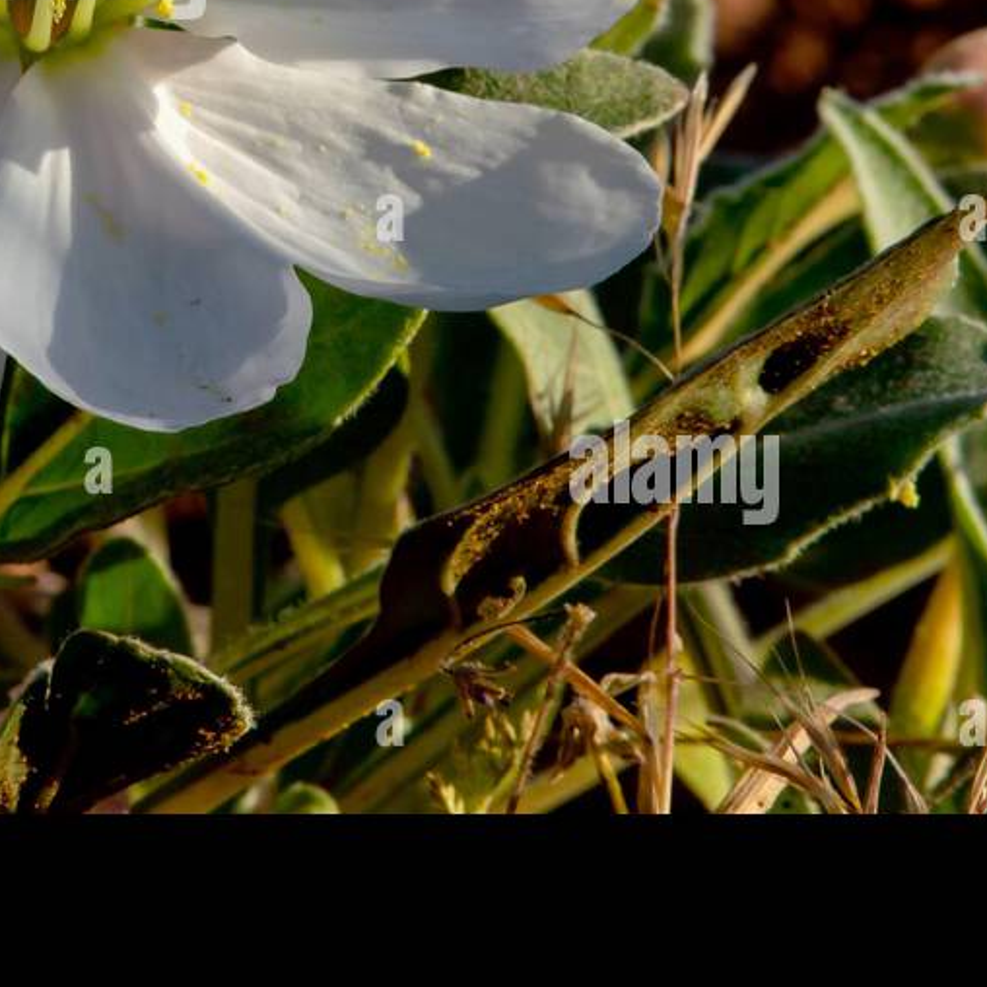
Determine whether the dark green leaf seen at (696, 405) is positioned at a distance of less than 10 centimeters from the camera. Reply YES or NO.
NO
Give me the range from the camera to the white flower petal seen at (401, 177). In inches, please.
About 10.3 inches
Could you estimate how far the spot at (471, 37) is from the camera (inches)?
About 10.3 inches
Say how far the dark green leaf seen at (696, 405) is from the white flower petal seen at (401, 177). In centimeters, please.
About 2.2 centimeters
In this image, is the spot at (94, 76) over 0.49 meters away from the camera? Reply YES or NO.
NO
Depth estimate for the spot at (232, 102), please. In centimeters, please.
About 26.6 centimeters
